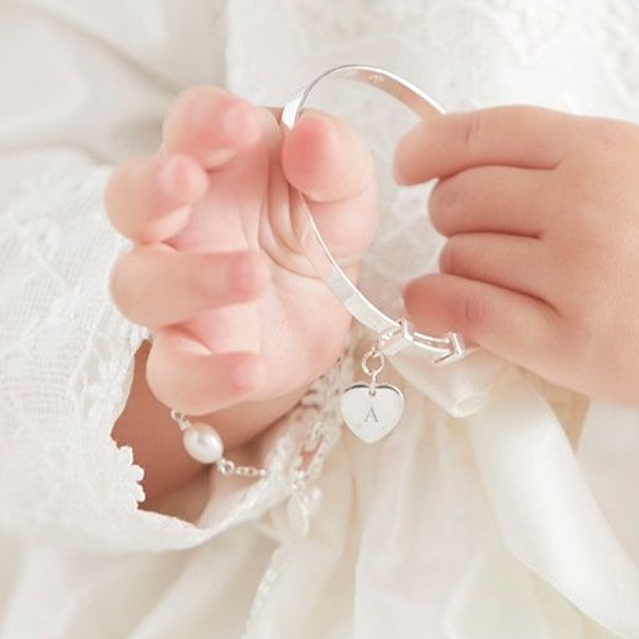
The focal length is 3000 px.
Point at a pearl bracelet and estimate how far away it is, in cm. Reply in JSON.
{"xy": [304, 451], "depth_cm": 48.0}
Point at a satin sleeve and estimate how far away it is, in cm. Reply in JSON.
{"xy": [27, 153], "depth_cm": 50.8}
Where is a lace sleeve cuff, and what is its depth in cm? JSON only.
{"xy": [60, 381], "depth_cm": 46.5}
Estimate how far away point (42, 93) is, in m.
0.51
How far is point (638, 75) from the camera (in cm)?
50.7
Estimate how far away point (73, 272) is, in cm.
47.2
